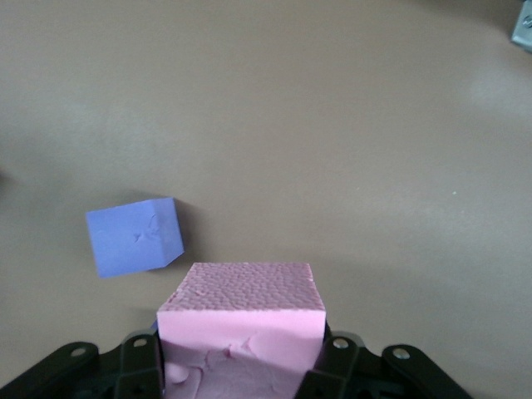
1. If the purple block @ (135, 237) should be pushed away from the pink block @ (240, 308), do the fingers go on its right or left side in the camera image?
right
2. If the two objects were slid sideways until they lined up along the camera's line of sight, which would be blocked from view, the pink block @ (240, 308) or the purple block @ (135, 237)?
the purple block
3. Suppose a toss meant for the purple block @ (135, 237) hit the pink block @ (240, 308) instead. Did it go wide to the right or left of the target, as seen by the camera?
right
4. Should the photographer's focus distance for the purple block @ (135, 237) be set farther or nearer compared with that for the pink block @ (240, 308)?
farther
